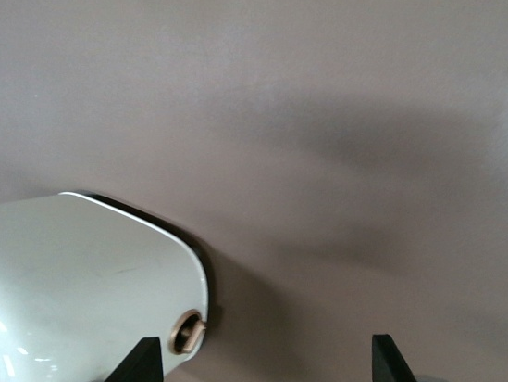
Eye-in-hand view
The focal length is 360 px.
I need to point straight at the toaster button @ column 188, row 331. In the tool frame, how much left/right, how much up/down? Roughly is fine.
Shift 8 cm left and 7 cm down.
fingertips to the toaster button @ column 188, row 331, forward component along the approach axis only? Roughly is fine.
14 cm more.
